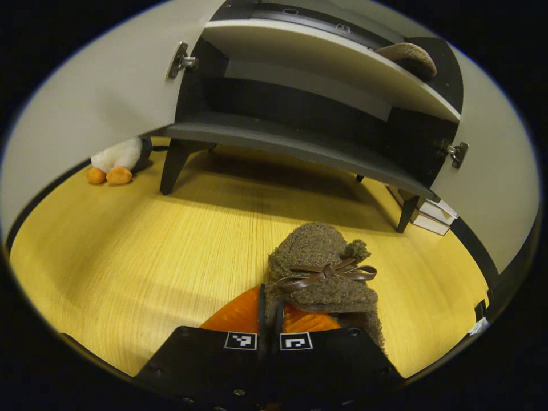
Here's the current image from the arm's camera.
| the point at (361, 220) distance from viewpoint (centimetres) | 27.7 |
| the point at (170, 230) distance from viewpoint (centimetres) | 17.6 |
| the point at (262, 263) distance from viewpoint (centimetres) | 17.2 |
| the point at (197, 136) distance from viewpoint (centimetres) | 16.2 |
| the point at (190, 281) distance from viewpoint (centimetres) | 13.6 |
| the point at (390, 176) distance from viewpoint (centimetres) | 18.7 |
